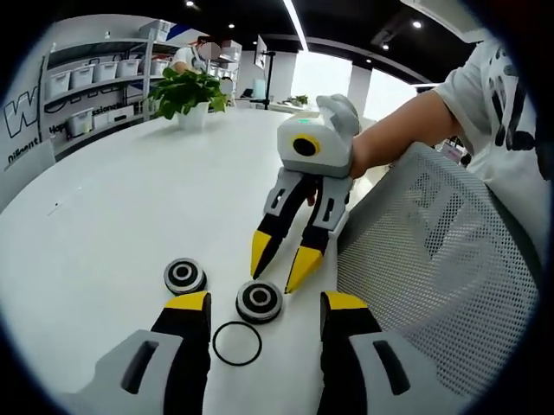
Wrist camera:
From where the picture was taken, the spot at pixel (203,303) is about 87mm away.
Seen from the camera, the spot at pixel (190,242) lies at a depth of 217mm.
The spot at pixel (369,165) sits 232mm from the camera.
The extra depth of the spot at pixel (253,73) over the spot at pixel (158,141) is 3699mm.
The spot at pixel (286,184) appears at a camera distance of 210mm.
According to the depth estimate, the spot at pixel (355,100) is 4272mm from the camera.
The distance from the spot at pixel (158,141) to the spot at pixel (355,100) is 5514mm.
